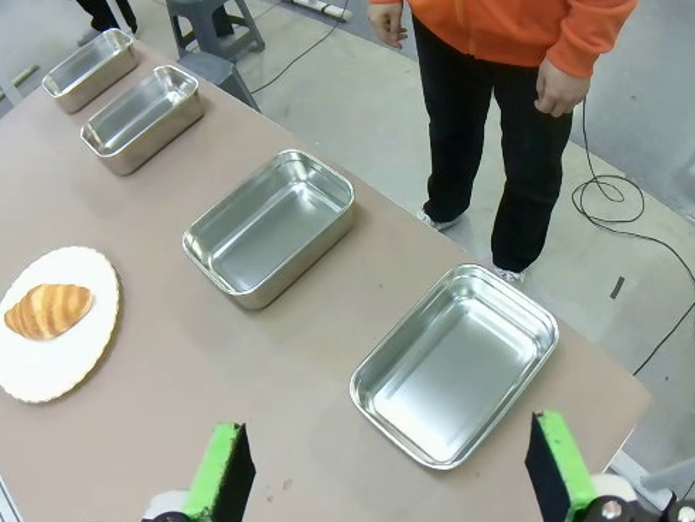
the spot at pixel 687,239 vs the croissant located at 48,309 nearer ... the croissant located at 48,309
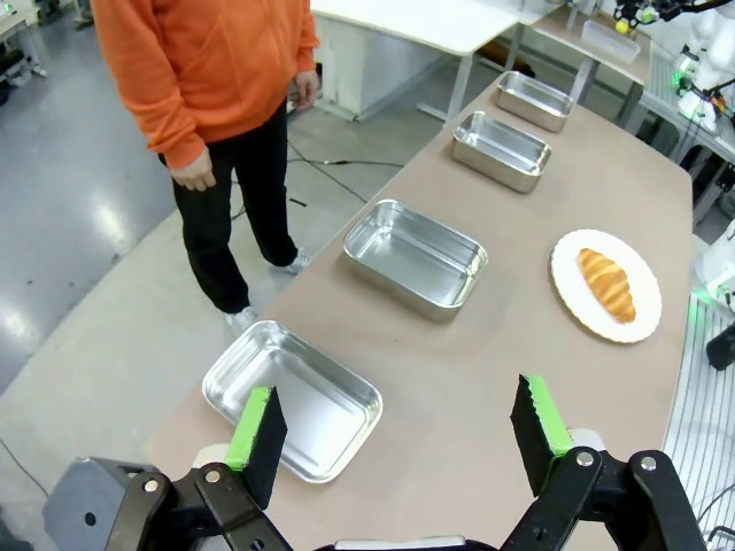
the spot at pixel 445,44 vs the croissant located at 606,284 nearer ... the croissant located at 606,284
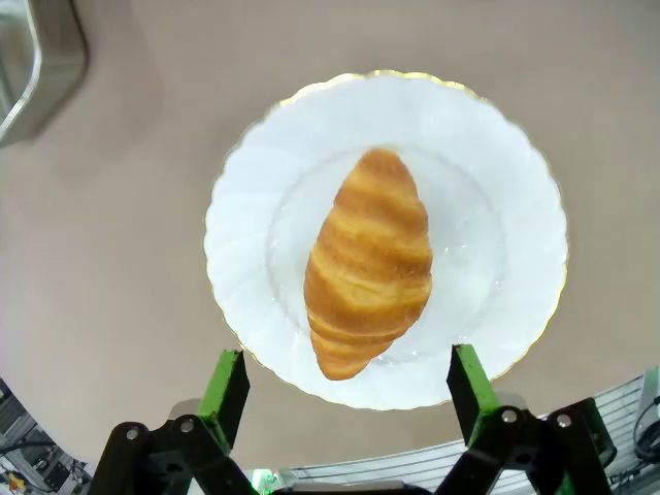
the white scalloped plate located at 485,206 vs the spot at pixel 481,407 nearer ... the spot at pixel 481,407
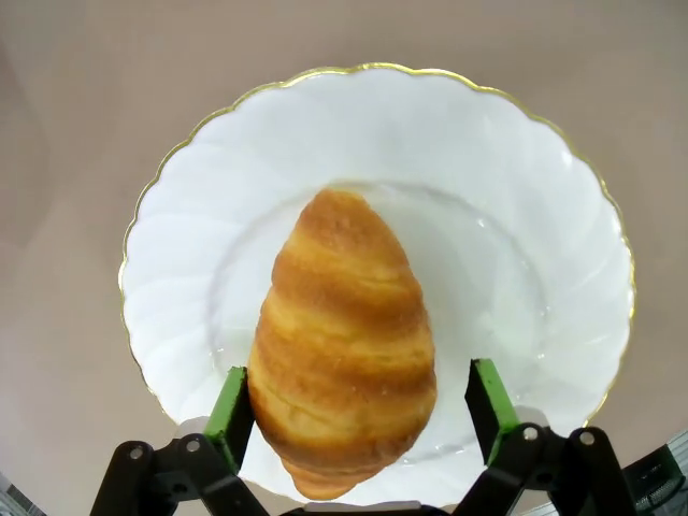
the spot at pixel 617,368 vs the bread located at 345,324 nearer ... the bread located at 345,324
